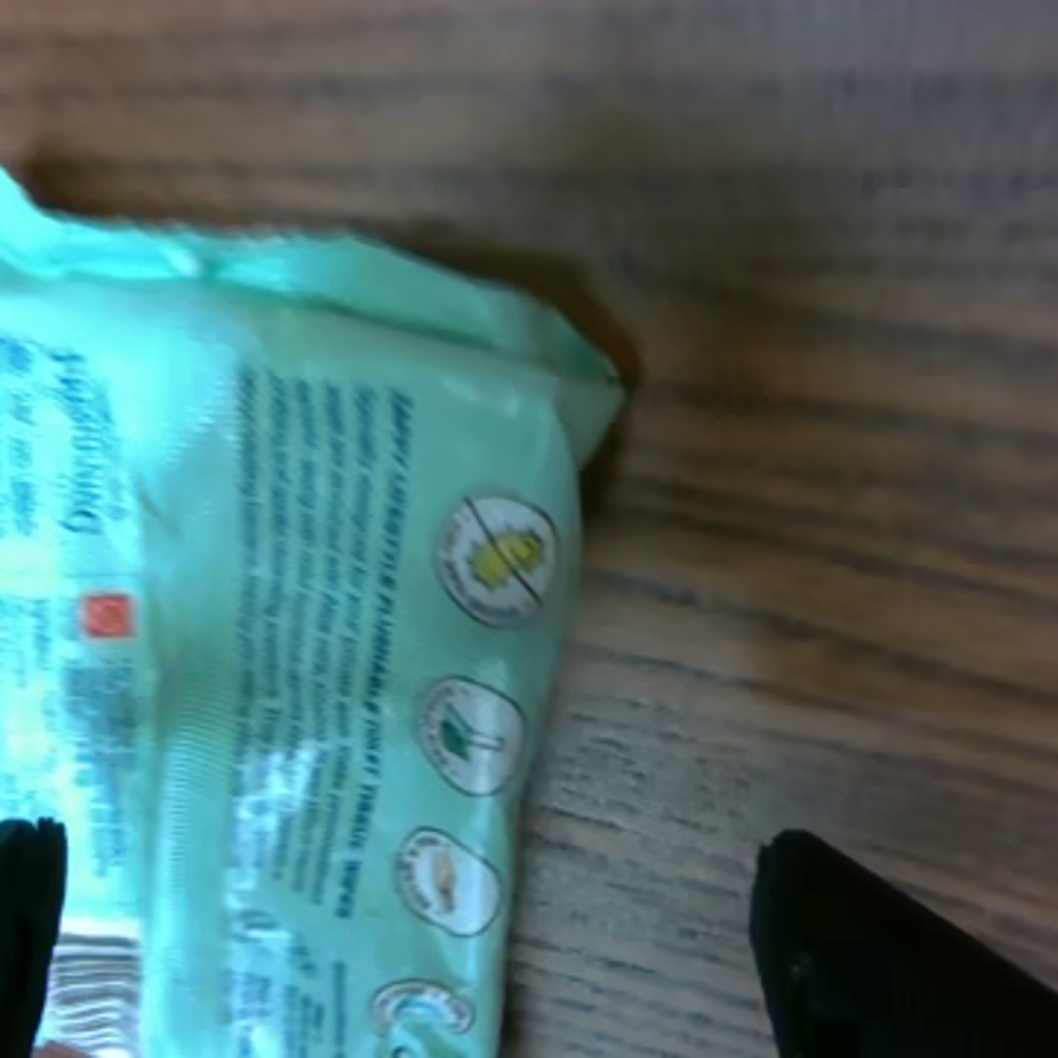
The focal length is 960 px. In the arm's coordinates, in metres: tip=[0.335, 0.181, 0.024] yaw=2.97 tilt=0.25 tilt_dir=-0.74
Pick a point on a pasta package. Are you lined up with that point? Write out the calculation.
Pasta package: at (280, 421)
Going straight down, the gripper lands at: (445, 775)
Error right in the image ≈ -0.017 m
Error up in the image ≈ 0.042 m
Image right, in the arm's axes = (cos(yaw), sin(yaw)) = (cos(2.97), sin(2.97)) = (-0.985, 0.171)
Image up, in the arm's axes = (-sin(yaw), cos(yaw)) = (-0.171, -0.985)
Move = error right × image right + error up × image up = -0.017 × (-0.985, 0.171) + 0.042 × (-0.171, -0.985) = (0.010, -0.044) m
Target = tip + move = (0.335, 0.181) + (0.010, -0.044) = (0.345, 0.137) m
Length of the move = √(0.010² + (-0.044)²) = 0.045 m
Lined up (within 0.02 m)? 0.045 ≥ 0.02, so no
